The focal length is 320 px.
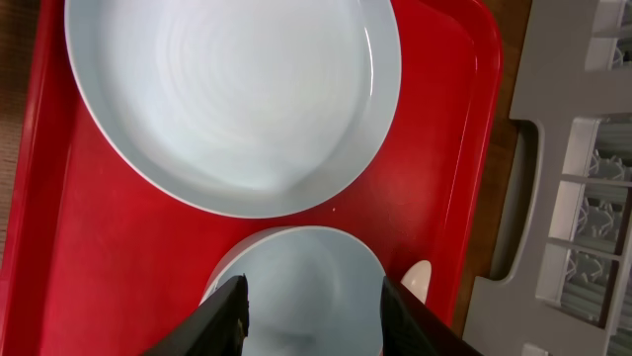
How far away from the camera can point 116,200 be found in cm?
17.3

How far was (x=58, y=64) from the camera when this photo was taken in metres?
0.149

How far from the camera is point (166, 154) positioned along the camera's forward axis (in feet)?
0.579

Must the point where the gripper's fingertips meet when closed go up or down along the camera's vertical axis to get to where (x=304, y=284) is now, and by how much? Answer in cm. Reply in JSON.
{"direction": "down", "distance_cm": 3.9}

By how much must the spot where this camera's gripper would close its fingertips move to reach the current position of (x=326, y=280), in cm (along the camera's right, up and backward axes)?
(0.8, -3.8, -13.3)

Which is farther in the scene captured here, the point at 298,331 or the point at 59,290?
the point at 298,331

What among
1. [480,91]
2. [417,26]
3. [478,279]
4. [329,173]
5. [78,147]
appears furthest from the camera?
[478,279]

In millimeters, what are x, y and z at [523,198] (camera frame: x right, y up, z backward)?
(190, -18, -291)

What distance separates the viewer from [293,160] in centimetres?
20.9

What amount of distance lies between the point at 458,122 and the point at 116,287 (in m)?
0.273

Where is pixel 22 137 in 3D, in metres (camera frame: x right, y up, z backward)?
(-0.133, 0.019, -0.144)

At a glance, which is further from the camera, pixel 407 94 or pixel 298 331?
pixel 407 94

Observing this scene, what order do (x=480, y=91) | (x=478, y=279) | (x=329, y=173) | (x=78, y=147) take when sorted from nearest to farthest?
(x=78, y=147) < (x=329, y=173) < (x=480, y=91) < (x=478, y=279)

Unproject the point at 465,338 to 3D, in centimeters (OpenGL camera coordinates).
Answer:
(14.3, -15.3, -30.5)

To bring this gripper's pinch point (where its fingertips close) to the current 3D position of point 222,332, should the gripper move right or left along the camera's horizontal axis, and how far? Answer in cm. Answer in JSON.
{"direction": "left", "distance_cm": 2.0}

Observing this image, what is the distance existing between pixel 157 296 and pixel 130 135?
94mm

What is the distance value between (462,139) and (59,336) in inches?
12.03

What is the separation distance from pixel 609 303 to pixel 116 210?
32.6 centimetres

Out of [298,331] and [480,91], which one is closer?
[298,331]

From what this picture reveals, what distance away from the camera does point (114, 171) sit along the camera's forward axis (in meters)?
0.171

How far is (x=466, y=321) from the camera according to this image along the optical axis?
0.306 meters

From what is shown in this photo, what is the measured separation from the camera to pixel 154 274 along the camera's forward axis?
18.5cm

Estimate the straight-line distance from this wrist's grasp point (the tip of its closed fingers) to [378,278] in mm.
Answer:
113

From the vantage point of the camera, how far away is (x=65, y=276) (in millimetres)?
167

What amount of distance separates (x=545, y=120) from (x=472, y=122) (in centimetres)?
6.3

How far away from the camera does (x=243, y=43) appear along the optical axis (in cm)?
18.9

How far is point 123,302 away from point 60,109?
0.108m
